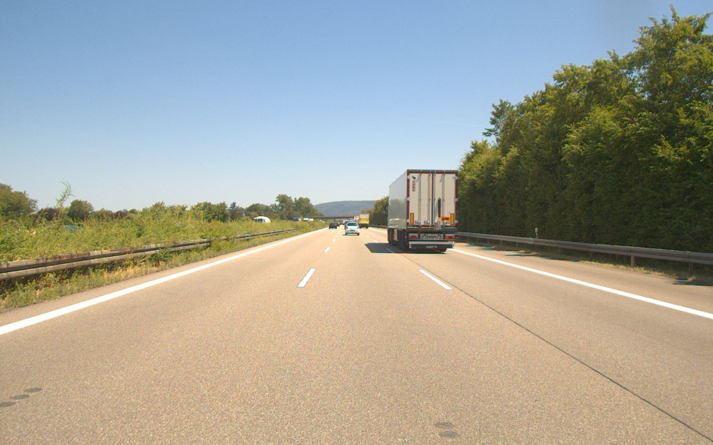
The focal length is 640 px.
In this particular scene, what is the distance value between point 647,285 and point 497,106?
123 feet

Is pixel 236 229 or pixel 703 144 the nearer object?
pixel 703 144

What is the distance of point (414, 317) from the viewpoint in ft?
34.2

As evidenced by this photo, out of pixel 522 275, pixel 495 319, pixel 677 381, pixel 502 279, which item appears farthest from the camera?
pixel 522 275

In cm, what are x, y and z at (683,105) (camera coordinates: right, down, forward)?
(1324, -452, 2584)

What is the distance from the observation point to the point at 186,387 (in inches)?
236

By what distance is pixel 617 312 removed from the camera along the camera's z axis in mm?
11288

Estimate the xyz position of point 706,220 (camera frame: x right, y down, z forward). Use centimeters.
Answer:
(1204, -8, 2199)

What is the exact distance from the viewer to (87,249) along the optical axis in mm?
15399

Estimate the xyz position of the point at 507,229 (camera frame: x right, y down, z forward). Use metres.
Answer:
(11.61, 0.49, 49.53)

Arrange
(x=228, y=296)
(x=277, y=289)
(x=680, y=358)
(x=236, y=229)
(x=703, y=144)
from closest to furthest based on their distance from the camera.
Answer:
(x=680, y=358), (x=228, y=296), (x=277, y=289), (x=703, y=144), (x=236, y=229)

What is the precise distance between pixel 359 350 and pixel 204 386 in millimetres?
2226

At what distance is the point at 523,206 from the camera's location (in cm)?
4644

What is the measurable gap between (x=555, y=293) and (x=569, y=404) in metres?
9.21

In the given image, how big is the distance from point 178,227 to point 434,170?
510 inches

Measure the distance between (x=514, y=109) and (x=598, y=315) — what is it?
42.7 metres

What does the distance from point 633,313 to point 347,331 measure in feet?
17.2

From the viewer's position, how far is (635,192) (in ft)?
91.5

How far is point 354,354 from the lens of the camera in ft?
24.6

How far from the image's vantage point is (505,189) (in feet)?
164

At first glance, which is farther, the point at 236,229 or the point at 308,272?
the point at 236,229

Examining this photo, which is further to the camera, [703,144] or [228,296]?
[703,144]

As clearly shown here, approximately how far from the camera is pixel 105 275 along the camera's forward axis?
55.0 ft
